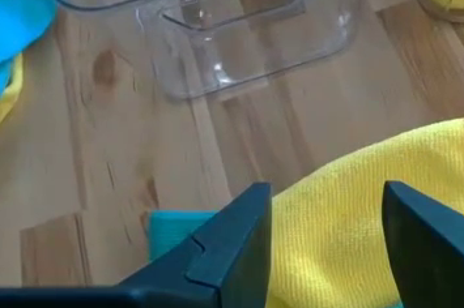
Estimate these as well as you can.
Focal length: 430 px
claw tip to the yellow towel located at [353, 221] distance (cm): 10
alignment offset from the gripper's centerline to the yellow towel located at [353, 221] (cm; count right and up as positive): 2, -6
